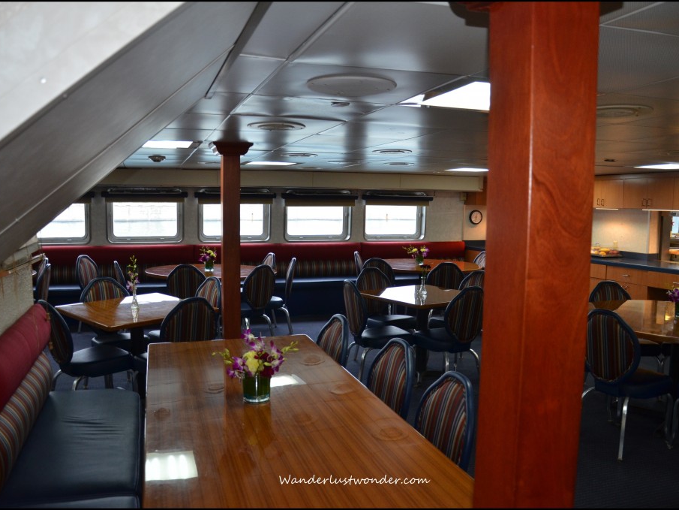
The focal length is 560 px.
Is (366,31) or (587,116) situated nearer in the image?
(587,116)

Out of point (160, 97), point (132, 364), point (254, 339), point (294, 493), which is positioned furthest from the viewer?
point (132, 364)

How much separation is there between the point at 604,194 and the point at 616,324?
6049 millimetres

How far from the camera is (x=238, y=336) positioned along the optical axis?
5.40 meters

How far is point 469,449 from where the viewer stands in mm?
2301

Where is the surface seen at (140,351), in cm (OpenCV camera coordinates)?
(-170, 82, 480)

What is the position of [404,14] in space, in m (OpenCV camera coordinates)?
(0.20, -0.75, 1.76)

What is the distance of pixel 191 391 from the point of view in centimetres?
281

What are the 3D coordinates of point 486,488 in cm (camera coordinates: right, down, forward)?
(38, 61, 146)

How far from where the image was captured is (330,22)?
1834 mm

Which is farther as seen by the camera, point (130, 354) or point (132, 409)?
point (130, 354)

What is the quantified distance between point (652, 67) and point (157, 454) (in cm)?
254

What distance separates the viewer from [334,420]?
96.7 inches

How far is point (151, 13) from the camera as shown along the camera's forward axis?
116 cm

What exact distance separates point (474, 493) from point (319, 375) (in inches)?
64.7

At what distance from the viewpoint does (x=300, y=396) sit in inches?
109

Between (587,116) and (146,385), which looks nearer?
(587,116)

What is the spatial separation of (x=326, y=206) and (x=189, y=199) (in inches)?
92.6

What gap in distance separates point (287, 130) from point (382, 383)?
2150mm

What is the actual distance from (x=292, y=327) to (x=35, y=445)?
17.1 ft

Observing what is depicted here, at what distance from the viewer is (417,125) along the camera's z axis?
13.5 feet

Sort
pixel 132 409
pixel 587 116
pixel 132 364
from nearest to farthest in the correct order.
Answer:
1. pixel 587 116
2. pixel 132 409
3. pixel 132 364

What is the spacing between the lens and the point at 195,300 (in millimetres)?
4362
